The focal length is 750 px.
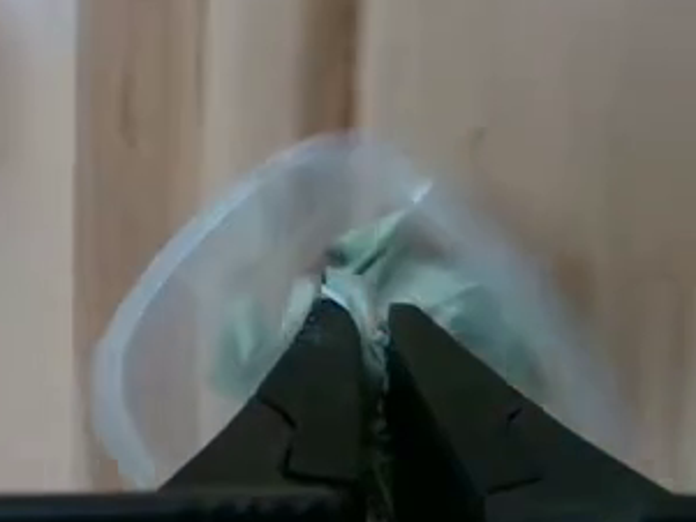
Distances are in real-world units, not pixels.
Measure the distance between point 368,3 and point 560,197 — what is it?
0.069m

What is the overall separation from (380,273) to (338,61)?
2.25 inches

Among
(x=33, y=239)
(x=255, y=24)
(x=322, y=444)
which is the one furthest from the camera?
(x=33, y=239)

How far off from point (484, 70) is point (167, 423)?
135 millimetres

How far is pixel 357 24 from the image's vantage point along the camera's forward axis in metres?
0.191

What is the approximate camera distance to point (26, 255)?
236 millimetres

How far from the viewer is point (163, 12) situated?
210 millimetres

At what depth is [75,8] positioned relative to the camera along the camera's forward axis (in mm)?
220

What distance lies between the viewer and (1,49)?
9.10 inches

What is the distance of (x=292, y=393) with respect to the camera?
78 millimetres

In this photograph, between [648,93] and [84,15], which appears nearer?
[648,93]

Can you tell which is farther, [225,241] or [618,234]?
[225,241]

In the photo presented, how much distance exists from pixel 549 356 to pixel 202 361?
0.316 ft

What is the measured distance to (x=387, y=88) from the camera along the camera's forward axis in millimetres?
190

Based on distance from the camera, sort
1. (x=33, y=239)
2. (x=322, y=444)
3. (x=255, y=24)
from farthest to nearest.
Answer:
(x=33, y=239), (x=255, y=24), (x=322, y=444)

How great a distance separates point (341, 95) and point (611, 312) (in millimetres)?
85

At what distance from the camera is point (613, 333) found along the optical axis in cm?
17.8

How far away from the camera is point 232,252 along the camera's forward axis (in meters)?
0.209

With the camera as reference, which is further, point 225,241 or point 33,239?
point 33,239

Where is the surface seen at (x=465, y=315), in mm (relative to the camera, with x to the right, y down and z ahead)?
(27, 13, 179)

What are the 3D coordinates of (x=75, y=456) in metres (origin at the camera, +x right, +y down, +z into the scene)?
(-0.087, 0.062, 0.237)

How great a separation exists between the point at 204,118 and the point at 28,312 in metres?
0.090

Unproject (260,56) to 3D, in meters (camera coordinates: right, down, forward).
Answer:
(-0.024, -0.056, 0.201)
